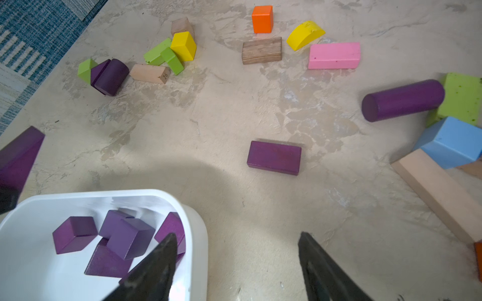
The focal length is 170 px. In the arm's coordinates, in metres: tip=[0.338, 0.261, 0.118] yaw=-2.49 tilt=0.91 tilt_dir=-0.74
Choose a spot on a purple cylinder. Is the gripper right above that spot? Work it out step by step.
Purple cylinder: at (402, 100)
Spot straight below the gripper: (260, 239)
Offset right in the picture ≈ 0.155 m
Offset up in the picture ≈ 0.121 m
Picture right, in the arm's axes = (cos(yaw), sin(yaw)) = (cos(-2.49), sin(-2.49)) = (-0.795, -0.606)
Picture up, in the arm's axes = (-sin(yaw), cos(yaw)) = (0.606, -0.795)
Move = offset right × picture right + offset up × picture up = 0.155 × (-0.795, -0.606) + 0.121 × (0.606, -0.795) = (-0.050, -0.190) m
Goal = tip + move = (0.338, 0.261) + (-0.050, -0.190) = (0.288, 0.071) m
Distance to move = √((-0.050)² + (-0.190)²) = 0.196 m
Lined up (within 0.02 m)? 0.196 ≥ 0.02, so no
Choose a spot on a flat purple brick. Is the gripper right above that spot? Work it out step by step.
Flat purple brick: at (274, 157)
Spot straight below the gripper: (260, 239)
Offset right in the picture ≈ 0.022 m
Offset up in the picture ≈ 0.080 m
Picture right, in the arm's axes = (cos(yaw), sin(yaw)) = (cos(-2.49), sin(-2.49)) = (-0.795, -0.606)
Picture up, in the arm's axes = (-sin(yaw), cos(yaw)) = (0.606, -0.795)
Move = offset right × picture right + offset up × picture up = 0.022 × (-0.795, -0.606) + 0.080 × (0.606, -0.795) = (0.031, -0.077) m
Goal = tip + move = (0.338, 0.261) + (0.031, -0.077) = (0.369, 0.184) m
Distance to move = √(0.031² + (-0.077)²) = 0.083 m
Lined up (within 0.02 m)? 0.083 ≥ 0.02, so no
